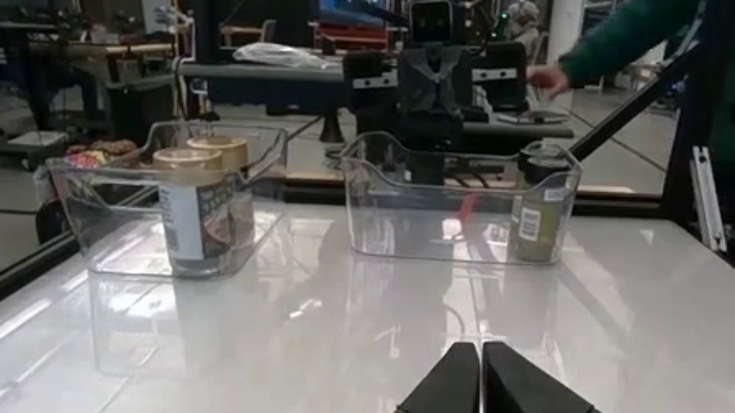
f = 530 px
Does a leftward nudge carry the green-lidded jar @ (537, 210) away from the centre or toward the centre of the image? toward the centre
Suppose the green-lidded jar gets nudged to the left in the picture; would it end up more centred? yes
